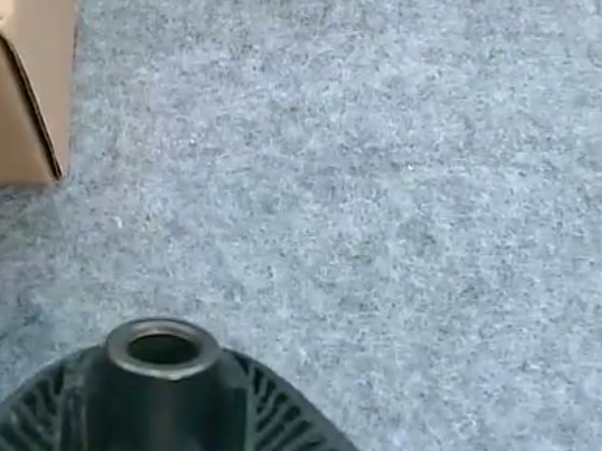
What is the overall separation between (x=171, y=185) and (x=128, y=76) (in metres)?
0.040

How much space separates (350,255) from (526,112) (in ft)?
0.236

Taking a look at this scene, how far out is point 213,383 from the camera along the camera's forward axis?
114 millimetres

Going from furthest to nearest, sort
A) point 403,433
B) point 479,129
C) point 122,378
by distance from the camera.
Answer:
point 479,129 → point 403,433 → point 122,378

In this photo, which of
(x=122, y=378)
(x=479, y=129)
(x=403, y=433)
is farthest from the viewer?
(x=479, y=129)

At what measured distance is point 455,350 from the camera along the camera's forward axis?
0.190 metres

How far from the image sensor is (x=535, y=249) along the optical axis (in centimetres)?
20.3

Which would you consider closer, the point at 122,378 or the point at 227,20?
the point at 122,378

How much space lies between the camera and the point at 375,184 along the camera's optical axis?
20.7cm

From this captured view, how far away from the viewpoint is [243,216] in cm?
20.1

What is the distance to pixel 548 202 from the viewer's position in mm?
209

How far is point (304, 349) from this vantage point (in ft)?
0.621

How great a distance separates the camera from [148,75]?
8.50 inches

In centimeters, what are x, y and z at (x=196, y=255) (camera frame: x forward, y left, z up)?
(19.6, 2.9, -0.9)

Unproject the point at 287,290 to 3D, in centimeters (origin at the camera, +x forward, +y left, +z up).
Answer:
(19.6, 0.4, -1.8)

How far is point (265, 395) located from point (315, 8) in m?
0.156

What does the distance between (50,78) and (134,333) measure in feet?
0.299

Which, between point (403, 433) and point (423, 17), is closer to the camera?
point (403, 433)

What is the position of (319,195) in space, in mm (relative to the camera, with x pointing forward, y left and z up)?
(204, -5, 9)

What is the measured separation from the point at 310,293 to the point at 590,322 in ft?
0.246

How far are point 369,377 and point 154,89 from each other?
10.7 centimetres

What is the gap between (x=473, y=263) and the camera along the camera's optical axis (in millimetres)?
200
